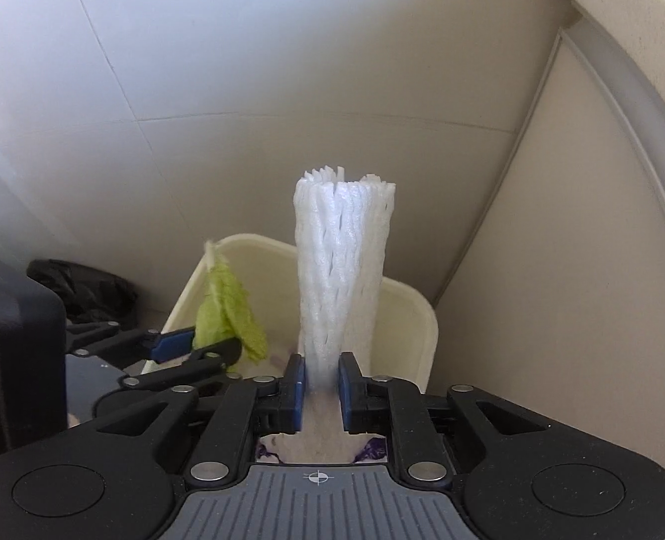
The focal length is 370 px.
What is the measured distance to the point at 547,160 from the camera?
0.227 meters

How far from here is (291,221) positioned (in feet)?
1.356

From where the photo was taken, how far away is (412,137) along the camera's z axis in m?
0.290

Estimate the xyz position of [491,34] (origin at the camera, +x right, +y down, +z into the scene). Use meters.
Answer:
(0.107, -0.155, 0.195)

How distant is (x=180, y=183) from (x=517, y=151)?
1.092 ft

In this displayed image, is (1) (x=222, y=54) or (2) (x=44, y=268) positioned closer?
(1) (x=222, y=54)

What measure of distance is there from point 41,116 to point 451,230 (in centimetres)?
46.0

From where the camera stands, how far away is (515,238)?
0.928ft

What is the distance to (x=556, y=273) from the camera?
0.693ft

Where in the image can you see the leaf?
(229, 313)

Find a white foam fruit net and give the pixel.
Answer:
(343, 248)

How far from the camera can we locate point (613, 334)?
142 millimetres

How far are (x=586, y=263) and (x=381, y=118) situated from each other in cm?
18.5

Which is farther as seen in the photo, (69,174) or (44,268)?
(44,268)

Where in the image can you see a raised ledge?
(650, 22)

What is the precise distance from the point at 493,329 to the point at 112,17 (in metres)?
0.406

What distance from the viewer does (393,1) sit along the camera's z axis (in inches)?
7.39

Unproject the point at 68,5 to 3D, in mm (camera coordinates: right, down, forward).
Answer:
(-196, -203, 174)

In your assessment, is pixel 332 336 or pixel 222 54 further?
pixel 222 54

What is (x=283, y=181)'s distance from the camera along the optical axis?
35.7 centimetres
